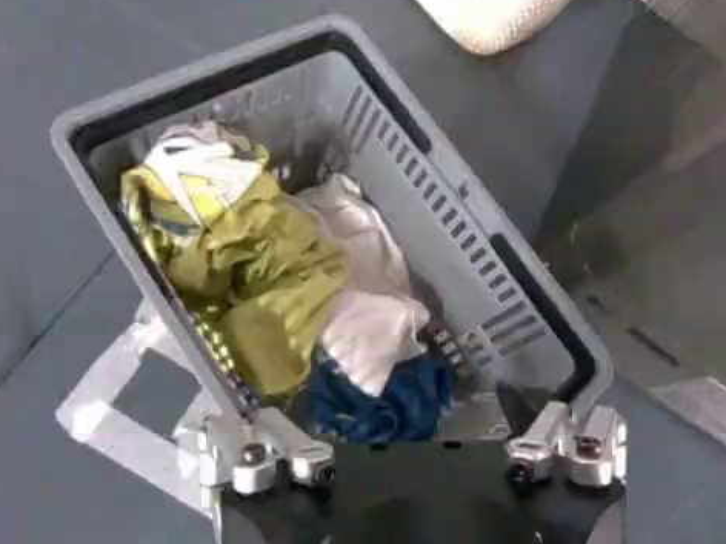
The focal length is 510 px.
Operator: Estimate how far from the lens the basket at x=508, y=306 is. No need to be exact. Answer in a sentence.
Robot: The z-distance from the camera to the basket at x=508, y=306 is 20 inches.
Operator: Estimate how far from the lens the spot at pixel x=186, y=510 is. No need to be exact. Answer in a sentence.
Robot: The z-distance from the camera to the spot at pixel x=186, y=510 is 21 inches.
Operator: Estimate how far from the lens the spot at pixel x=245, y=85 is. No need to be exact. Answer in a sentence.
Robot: The z-distance from the camera to the spot at pixel x=245, y=85 is 20 inches.
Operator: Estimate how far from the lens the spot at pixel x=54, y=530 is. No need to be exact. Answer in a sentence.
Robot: The z-distance from the camera to the spot at pixel x=54, y=530 is 20 inches.
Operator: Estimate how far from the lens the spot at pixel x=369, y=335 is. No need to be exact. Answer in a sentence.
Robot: The z-distance from the camera to the spot at pixel x=369, y=335 is 20 inches.
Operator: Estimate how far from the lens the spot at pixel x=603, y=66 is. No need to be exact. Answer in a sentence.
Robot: The z-distance from the camera to the spot at pixel x=603, y=66 is 37 inches.
